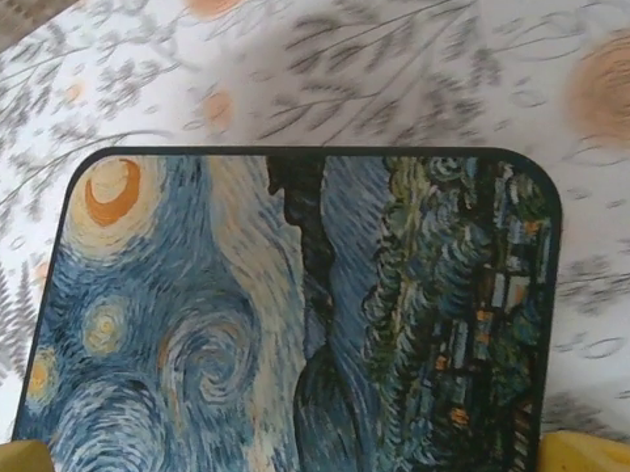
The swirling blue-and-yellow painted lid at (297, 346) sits 0.027m from the gripper's fingertips.
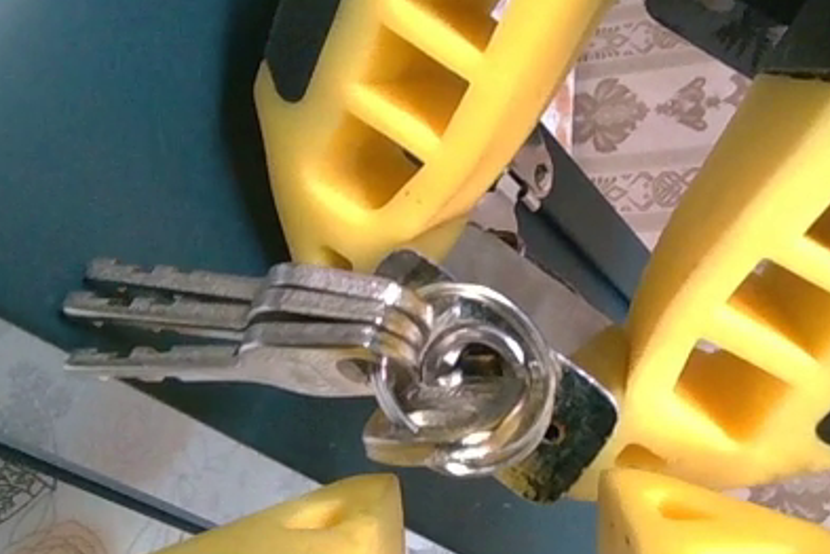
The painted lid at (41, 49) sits 0.069m from the gripper's fingertips.
